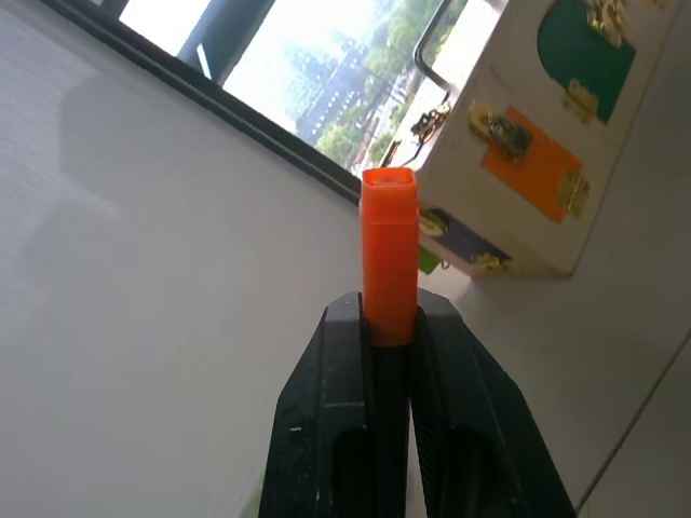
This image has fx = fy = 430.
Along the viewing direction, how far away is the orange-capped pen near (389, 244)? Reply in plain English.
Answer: From the lens, the orange-capped pen near (389, 244) is about 80 millimetres away.
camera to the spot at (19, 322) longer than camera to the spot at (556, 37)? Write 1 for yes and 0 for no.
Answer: 1
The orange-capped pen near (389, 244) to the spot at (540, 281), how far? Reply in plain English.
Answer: The vector from the orange-capped pen near (389, 244) to the spot at (540, 281) has a length of 272 millimetres.
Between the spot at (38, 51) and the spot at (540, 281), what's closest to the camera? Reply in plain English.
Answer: Of the spot at (540, 281) and the spot at (38, 51), the one nearer the lens is the spot at (540, 281).
